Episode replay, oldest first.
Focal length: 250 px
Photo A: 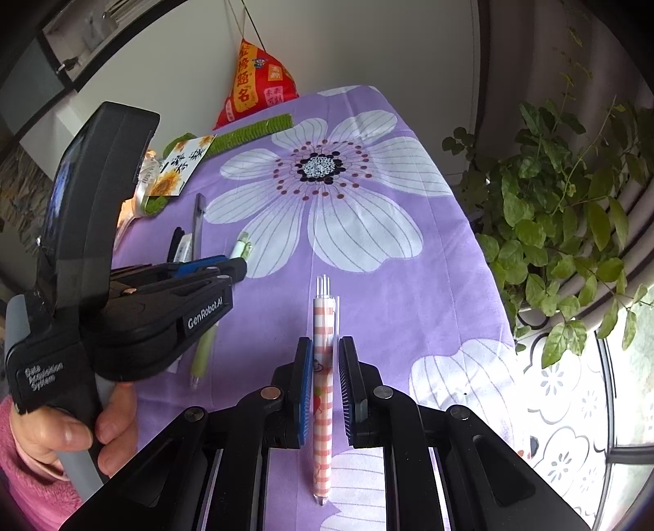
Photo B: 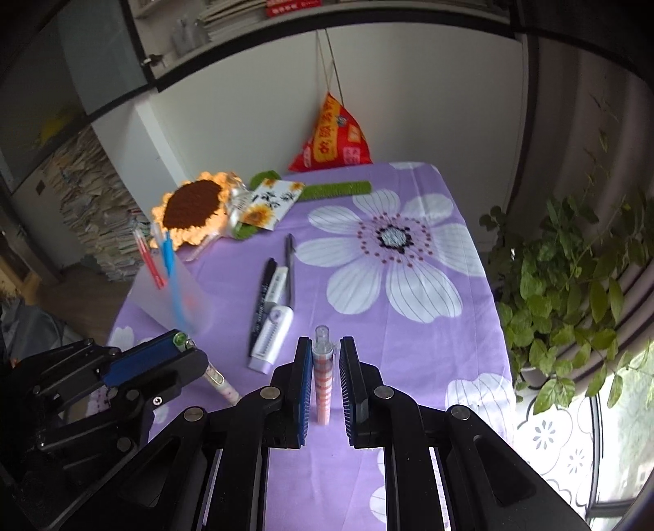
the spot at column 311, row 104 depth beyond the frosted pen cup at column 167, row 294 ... 12in.
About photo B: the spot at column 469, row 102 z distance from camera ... 18in.
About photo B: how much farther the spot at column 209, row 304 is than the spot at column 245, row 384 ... 3in.
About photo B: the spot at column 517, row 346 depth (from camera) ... 16in.
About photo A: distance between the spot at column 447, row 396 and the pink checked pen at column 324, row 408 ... 3in.
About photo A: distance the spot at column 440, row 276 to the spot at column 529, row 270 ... 14in.
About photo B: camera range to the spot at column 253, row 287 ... 13in.
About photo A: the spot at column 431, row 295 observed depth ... 6in.
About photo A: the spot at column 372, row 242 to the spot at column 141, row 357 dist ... 6in.
